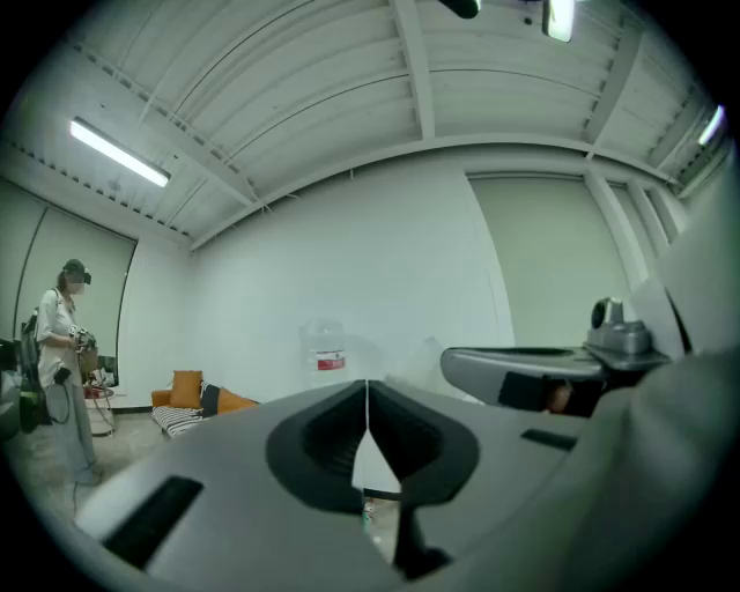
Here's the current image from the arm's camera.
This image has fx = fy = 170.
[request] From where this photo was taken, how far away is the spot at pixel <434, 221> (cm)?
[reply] 116.0 cm.
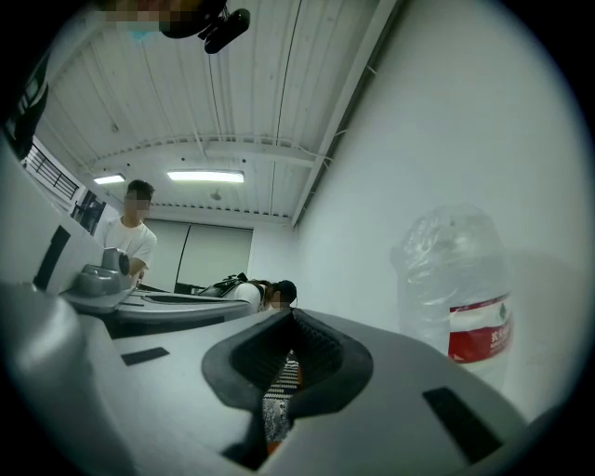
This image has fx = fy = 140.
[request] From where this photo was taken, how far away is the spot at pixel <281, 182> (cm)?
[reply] 230.1 cm.
